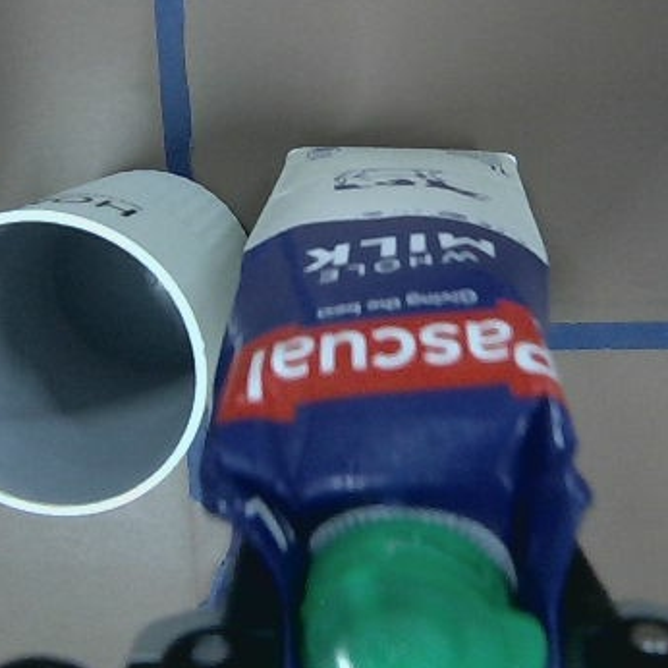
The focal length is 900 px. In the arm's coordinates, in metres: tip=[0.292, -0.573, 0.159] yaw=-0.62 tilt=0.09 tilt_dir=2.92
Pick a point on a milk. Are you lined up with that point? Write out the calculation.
Milk: at (392, 336)
Spot straight below the gripper: (409, 336)
Gap right in the image ≈ -0.001 m
Gap up in the image ≈ 0.045 m
Image right, in the arm's axes = (cos(yaw), sin(yaw)) = (cos(-0.62), sin(-0.62)) = (0.814, -0.581)
Image up, in the arm's axes = (-sin(yaw), cos(yaw)) = (0.581, 0.814)
Move = gap right × image right + gap up × image up = -0.001 × (0.814, -0.581) + 0.045 × (0.581, 0.814) = (0.025, 0.037) m
Goal = tip + move = (0.292, -0.573) + (0.025, 0.037) = (0.317, -0.536) m
Length of the move = √(0.025² + 0.037²) = 0.045 m
Lined up (within 0.02 m)? 0.045 ≥ 0.02, so no
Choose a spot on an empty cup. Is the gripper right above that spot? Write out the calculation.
Empty cup: at (43, 356)
Spot straight below the gripper: (409, 336)
Gap right in the image ≈ -0.122 m
Gap up in the image ≈ 0.002 m
Image right, in the arm's axes = (cos(yaw), sin(yaw)) = (cos(-0.62), sin(-0.62)) = (0.814, -0.581)
Image up, in the arm's axes = (-sin(yaw), cos(yaw)) = (0.581, 0.814)
Move = gap right × image right + gap up × image up = -0.122 × (0.814, -0.581) + 0.002 × (0.581, 0.814) = (-0.098, 0.073) m
Goal = tip + move = (0.292, -0.573) + (-0.098, 0.073) = (0.194, -0.500) m
Length of the move = √((-0.098)² + 0.073²) = 0.122 m
Lined up (within 0.02 m)? 0.122 ≥ 0.02, so no
